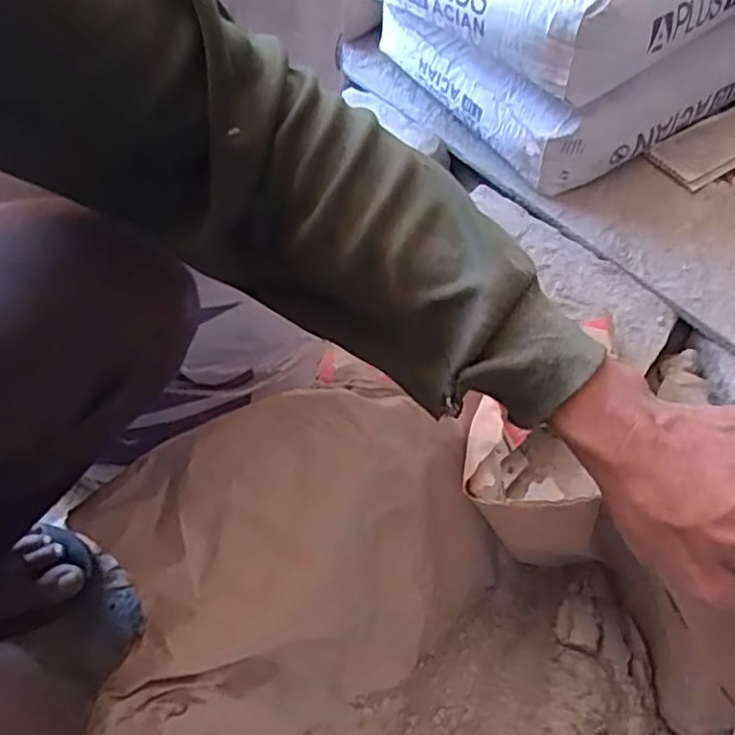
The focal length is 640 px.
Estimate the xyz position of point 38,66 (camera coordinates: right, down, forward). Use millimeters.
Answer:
(-113, -105, 238)

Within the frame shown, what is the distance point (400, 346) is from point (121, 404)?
0.564 ft

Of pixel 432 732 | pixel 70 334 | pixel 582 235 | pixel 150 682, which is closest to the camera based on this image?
pixel 70 334

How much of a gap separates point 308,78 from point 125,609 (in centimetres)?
54.8

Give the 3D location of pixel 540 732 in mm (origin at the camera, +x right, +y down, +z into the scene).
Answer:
(139, 293, 498)

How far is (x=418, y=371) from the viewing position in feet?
0.99

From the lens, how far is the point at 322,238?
0.957 ft

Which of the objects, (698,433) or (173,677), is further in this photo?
(173,677)

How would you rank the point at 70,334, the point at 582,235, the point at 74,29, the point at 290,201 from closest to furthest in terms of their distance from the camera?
1. the point at 74,29
2. the point at 290,201
3. the point at 70,334
4. the point at 582,235

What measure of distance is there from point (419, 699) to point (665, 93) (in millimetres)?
727

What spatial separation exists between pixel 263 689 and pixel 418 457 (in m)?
0.21

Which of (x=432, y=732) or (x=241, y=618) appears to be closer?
(x=241, y=618)

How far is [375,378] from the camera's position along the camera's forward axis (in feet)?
1.55

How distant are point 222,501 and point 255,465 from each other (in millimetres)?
35

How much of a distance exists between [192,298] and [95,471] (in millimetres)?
351

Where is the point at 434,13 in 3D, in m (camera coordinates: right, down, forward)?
(0.081, -0.421, 0.755)

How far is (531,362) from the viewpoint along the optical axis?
0.26 m

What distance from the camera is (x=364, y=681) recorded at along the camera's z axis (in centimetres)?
58.6

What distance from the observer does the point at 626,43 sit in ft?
2.01

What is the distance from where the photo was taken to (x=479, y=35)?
70.7 centimetres

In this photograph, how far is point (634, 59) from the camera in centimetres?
64.9

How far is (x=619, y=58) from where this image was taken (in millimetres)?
627
